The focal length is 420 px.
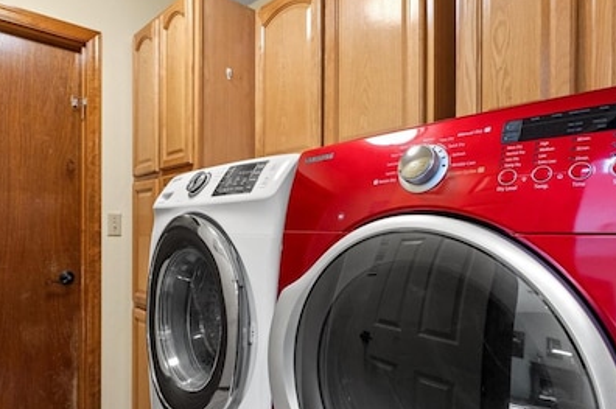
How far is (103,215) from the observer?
74.5 inches

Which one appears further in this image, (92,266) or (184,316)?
(92,266)

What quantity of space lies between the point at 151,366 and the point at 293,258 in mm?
714

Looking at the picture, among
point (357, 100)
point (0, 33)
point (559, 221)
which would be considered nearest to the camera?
point (559, 221)

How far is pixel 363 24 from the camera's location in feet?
4.67

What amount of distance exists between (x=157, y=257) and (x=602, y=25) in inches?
48.4

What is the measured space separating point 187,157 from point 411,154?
3.84ft

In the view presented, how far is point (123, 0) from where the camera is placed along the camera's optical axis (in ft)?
6.70

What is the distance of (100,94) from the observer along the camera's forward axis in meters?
1.91

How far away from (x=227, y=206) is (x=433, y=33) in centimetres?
76

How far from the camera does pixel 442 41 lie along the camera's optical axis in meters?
1.27

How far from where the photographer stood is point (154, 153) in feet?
6.11

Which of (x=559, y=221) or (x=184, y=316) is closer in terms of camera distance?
(x=559, y=221)

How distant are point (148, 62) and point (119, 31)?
0.25m

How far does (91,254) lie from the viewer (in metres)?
1.83

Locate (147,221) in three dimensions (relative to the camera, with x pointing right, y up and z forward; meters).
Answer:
(-0.76, -0.09, 1.89)

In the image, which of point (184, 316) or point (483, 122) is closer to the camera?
point (483, 122)

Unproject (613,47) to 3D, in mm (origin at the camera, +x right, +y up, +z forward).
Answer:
(617, 315, 958)

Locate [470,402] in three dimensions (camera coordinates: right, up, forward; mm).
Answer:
(248, -309, 656)

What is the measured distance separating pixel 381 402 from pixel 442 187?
1.30 ft

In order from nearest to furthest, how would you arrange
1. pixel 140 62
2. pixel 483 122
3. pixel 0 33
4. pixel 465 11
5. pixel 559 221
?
pixel 559 221 < pixel 483 122 < pixel 465 11 < pixel 0 33 < pixel 140 62

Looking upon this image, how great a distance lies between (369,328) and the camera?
0.76 meters

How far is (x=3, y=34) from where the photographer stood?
5.54ft
